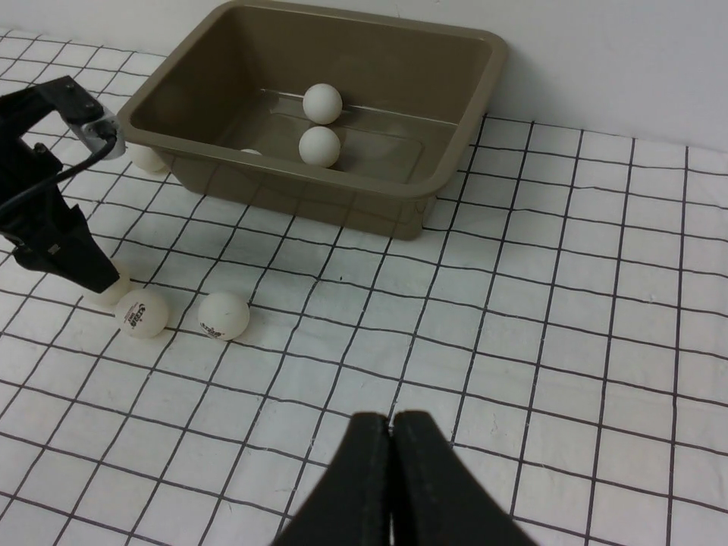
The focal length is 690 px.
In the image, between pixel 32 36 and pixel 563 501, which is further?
pixel 32 36

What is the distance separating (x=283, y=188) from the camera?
23.39 inches

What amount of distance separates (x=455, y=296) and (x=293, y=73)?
32.8 centimetres

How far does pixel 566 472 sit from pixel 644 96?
14.26 inches

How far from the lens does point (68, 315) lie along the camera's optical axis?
0.582 metres

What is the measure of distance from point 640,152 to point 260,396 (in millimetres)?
421

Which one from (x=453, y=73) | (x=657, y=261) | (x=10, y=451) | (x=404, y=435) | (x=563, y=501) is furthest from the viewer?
(x=453, y=73)

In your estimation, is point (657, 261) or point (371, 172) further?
point (371, 172)

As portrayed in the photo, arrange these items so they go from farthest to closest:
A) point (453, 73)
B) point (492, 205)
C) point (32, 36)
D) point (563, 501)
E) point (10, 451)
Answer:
point (32, 36), point (453, 73), point (492, 205), point (10, 451), point (563, 501)

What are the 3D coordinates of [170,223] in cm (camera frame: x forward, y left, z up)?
(64.5, 18.1, 4.6)

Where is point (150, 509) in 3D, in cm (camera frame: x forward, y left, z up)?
(46.6, 14.5, -16.0)

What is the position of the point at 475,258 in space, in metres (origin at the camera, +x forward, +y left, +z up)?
(0.585, -0.095, 0.012)

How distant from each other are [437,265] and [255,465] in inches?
8.78

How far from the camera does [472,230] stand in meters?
0.607

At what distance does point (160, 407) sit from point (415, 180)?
312mm

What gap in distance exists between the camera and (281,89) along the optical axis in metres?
0.759

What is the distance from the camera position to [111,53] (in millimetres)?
845

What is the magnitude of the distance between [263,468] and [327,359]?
0.097 meters

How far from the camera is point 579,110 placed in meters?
0.669

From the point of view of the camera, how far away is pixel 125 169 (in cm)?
70.1

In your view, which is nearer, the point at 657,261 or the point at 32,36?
the point at 657,261

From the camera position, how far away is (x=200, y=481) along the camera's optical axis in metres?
0.475

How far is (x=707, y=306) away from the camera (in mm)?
534
